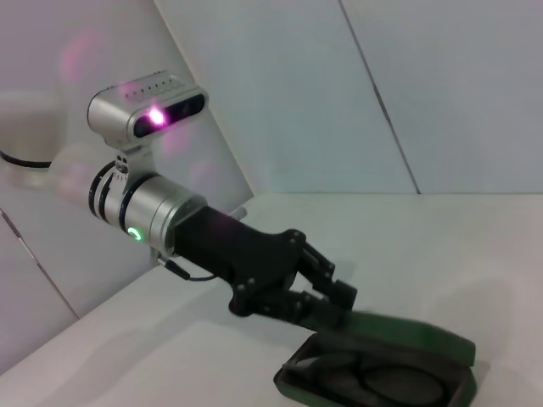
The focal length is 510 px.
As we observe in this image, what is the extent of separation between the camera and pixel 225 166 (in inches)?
37.69

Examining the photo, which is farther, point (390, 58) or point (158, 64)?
point (158, 64)

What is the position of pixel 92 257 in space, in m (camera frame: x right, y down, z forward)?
(-0.299, 0.085, 0.834)

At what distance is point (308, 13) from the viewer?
64.2 centimetres

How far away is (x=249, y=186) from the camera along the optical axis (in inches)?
38.76

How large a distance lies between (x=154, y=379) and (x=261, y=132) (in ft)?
1.544

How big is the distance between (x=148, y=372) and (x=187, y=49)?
0.559 metres

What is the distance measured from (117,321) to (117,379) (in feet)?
0.499

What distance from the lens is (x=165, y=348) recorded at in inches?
22.40

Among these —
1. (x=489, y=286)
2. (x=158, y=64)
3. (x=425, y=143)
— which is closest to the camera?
(x=489, y=286)

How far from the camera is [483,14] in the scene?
0.493 metres

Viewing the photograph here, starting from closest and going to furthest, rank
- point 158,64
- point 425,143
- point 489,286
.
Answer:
1. point 489,286
2. point 425,143
3. point 158,64

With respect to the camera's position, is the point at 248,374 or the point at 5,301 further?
the point at 5,301

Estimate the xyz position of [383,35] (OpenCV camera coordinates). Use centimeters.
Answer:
(11.9, -19.0, 58.0)

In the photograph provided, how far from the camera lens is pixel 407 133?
629 millimetres

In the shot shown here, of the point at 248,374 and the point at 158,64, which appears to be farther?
the point at 158,64

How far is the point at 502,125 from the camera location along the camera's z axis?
53.8 centimetres

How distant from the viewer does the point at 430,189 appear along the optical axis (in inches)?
25.35

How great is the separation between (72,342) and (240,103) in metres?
0.450

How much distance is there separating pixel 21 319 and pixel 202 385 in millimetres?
430

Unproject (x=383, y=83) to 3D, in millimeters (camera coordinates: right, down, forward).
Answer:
(127, -145, 615)

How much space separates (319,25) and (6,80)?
1.501 ft

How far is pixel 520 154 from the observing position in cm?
54.1
